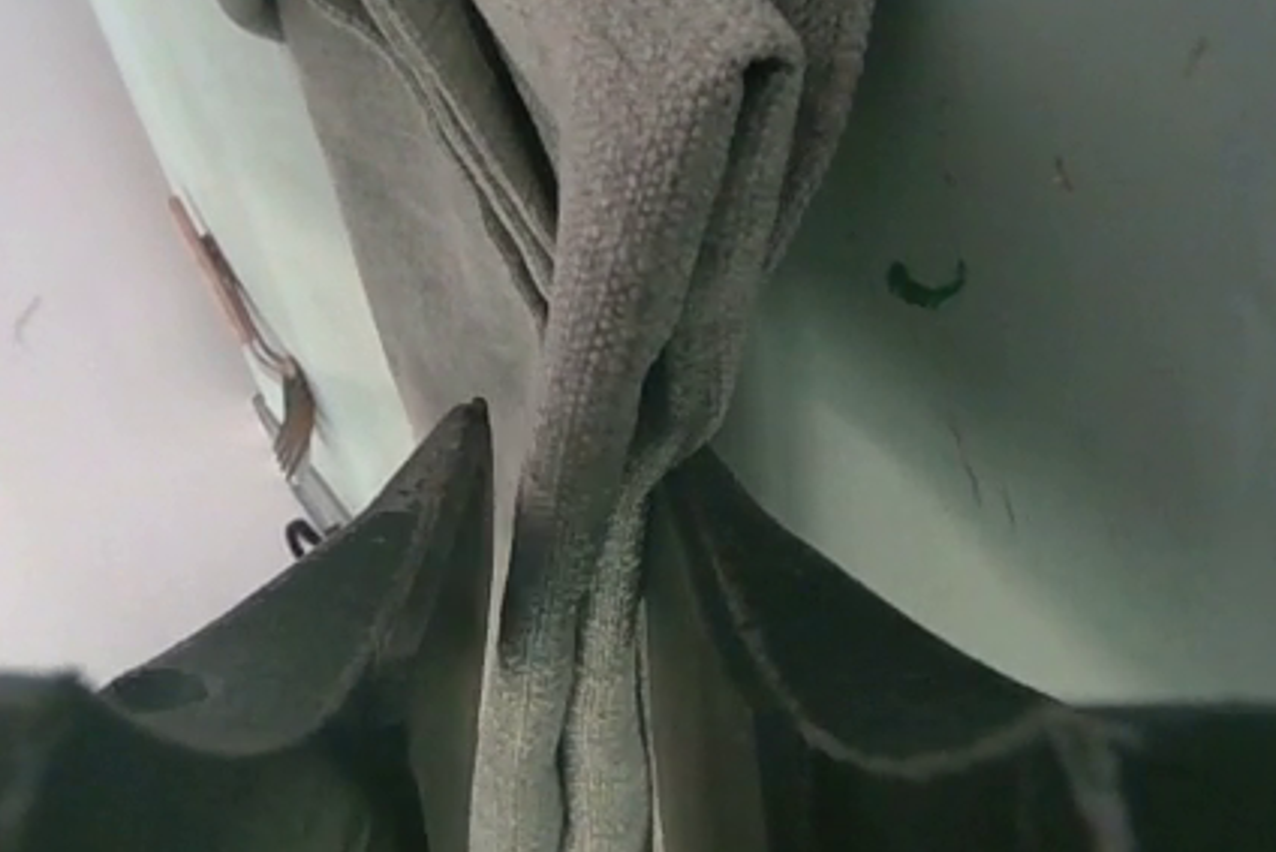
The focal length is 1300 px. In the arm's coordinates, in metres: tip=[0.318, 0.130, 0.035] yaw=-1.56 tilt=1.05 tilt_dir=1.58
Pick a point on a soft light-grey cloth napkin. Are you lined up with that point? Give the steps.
Soft light-grey cloth napkin: at (615, 10)
Going straight down, the gripper lands at: (749, 340)
Gap right in the image ≈ 0.000 m
Gap up in the image ≈ 0.058 m
Image right, in the arm's axes = (cos(yaw), sin(yaw)) = (cos(-1.56), sin(-1.56)) = (0.011, -1.000)
Image up, in the arm's axes = (-sin(yaw), cos(yaw)) = (1.000, 0.011)
Move = gap right × image right + gap up × image up = 0.000 × (0.011, -1.000) + 0.058 × (1.000, 0.011) = (0.058, 0.001) m
New position = tip + move = (0.318, 0.130) + (0.058, 0.001) = (0.376, 0.131) m
Length of the move = √(0.058² + 0.001²) = 0.058 m
Lined up (within 0.02 m)? 0.058 ≥ 0.02, so no
